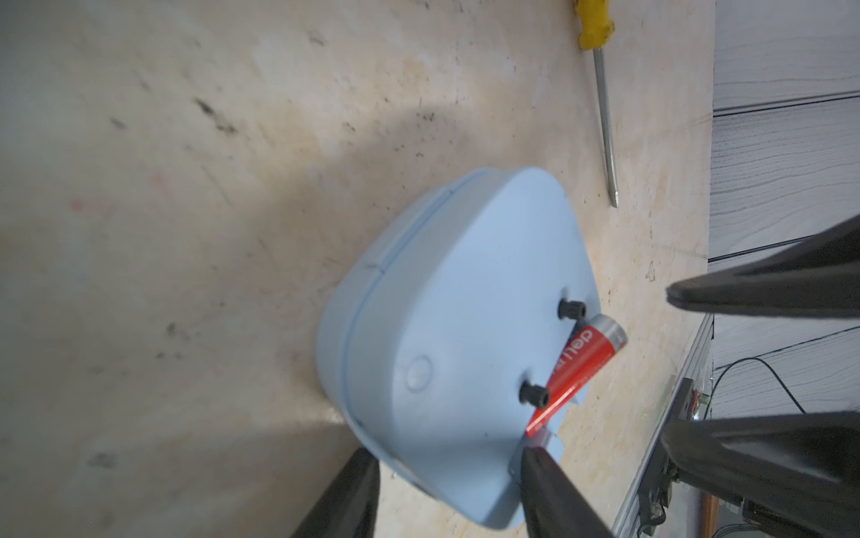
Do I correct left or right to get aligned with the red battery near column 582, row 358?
Right
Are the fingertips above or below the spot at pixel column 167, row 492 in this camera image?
Above
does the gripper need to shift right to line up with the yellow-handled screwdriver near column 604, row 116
Yes
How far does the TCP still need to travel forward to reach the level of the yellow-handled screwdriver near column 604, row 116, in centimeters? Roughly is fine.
14 centimeters
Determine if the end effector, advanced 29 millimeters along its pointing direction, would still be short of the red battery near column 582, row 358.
No
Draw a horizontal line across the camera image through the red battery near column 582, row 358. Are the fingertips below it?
Yes
